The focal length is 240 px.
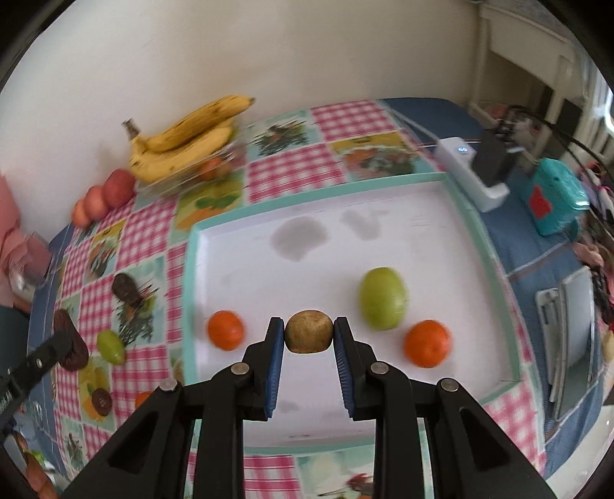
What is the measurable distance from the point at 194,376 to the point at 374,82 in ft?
1.728

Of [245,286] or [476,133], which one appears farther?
[476,133]

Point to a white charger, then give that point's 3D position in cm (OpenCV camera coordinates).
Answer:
(472, 169), at (20.5, -11.6, 21.9)

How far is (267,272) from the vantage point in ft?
0.753

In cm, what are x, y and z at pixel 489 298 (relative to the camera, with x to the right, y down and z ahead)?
(17.7, 3.4, 17.5)

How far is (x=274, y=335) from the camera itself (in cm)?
10.0

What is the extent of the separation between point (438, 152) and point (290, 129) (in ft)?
0.780

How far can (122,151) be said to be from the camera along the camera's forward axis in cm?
34.2

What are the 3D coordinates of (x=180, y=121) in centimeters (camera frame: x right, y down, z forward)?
(-18.2, -20.7, 26.2)

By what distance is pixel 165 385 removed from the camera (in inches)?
2.39

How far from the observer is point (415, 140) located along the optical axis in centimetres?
29.5

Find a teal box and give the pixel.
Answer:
[557, 200]

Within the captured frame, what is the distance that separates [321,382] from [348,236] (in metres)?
0.139

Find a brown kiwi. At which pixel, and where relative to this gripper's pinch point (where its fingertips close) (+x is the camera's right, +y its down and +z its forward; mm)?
(309, 332), offset (1, -4, -20)

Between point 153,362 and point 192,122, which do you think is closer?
point 153,362

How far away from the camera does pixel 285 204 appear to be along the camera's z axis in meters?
0.235

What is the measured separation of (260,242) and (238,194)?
0.296ft

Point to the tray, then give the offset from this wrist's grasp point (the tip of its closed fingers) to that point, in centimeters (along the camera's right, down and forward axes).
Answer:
(269, 269), offset (-3.7, -3.1, 10.1)

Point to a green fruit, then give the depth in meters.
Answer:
[383, 298], 0.167 meters

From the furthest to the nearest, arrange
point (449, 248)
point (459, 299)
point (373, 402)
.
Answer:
point (449, 248) → point (459, 299) → point (373, 402)

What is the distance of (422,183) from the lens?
225 mm

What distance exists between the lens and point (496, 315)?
0.164 meters
